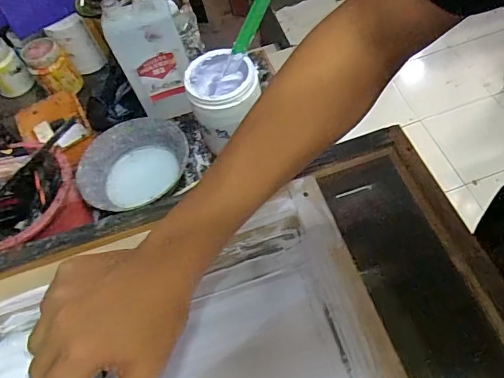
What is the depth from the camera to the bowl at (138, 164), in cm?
66.8
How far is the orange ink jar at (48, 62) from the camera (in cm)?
80.4
